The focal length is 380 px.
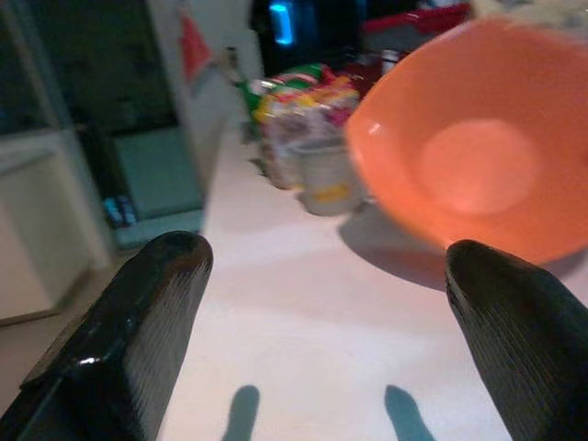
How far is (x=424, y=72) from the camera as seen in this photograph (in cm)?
29.2

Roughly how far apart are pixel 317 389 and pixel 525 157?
22.4 cm

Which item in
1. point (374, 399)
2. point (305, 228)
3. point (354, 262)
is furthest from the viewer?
point (305, 228)

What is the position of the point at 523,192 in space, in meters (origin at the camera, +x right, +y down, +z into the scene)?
(0.161, -0.020, 0.266)

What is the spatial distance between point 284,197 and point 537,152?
309 millimetres

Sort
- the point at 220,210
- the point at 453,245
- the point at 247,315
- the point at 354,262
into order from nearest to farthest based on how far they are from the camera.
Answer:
the point at 453,245
the point at 247,315
the point at 354,262
the point at 220,210

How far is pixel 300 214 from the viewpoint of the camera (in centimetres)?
44.8

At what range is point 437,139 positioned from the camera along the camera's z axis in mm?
304

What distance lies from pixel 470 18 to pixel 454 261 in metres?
0.480

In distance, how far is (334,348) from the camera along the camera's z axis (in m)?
0.227

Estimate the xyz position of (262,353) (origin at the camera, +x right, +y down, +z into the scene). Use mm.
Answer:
(-22, 84, 234)

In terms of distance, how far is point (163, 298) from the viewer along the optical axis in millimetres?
71

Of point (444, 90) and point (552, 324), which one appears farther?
point (444, 90)

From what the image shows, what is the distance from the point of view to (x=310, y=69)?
604 mm

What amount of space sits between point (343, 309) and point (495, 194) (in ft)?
0.464

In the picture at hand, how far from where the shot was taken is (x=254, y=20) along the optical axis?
656 mm

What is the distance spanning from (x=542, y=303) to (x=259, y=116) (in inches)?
19.82

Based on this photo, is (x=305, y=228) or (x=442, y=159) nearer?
(x=442, y=159)

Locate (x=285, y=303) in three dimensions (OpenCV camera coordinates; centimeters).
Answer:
(-0.9, 6.3, 28.1)

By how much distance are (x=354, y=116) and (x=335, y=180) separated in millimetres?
117

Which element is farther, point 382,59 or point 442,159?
point 382,59

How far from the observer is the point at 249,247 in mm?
384

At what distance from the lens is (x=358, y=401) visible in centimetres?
18.8
